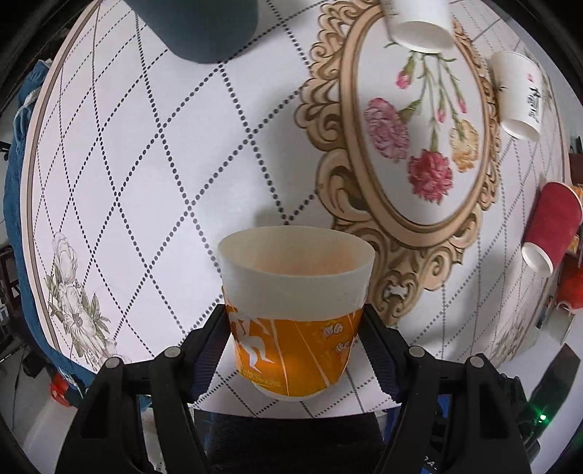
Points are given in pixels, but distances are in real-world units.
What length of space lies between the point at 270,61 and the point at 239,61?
0.072 feet

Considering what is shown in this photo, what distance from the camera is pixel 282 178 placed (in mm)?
140

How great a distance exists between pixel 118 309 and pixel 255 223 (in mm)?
156

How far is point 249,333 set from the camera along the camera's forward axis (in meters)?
0.086

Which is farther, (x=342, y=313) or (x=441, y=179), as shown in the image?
(x=441, y=179)

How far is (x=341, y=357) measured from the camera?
0.091 metres

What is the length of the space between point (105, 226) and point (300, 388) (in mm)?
184

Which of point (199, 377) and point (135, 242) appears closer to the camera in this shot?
point (199, 377)

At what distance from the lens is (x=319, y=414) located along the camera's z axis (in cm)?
20.6

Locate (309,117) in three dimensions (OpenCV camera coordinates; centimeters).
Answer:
(1.1, -8.6, 13.0)

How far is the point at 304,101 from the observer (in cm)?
12.6

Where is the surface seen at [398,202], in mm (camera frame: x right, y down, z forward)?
(78, -33, 150)

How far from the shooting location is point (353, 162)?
0.140 meters

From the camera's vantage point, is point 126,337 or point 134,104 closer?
point 134,104

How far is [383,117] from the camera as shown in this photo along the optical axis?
132mm

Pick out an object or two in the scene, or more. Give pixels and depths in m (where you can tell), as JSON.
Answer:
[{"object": "plain white paper cup", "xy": [418, 26]}, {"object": "orange cup", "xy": [295, 310], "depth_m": 0.078}, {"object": "dark teal cup", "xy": [204, 28]}, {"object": "bench", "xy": [145, 182], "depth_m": 0.131}]

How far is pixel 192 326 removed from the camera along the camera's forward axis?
0.164 metres

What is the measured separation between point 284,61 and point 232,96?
4.5 cm
